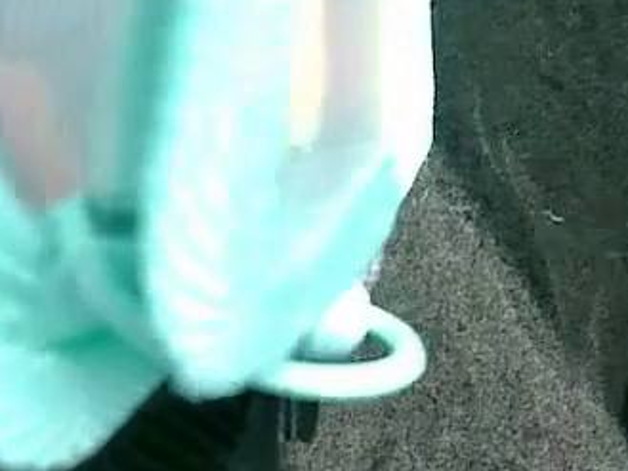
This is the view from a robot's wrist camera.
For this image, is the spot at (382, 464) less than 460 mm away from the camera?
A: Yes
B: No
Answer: A
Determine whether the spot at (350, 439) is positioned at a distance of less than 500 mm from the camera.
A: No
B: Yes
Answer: B
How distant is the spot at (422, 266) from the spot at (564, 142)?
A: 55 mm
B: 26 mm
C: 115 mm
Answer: A
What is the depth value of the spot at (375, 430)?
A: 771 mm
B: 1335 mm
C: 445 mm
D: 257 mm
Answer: D
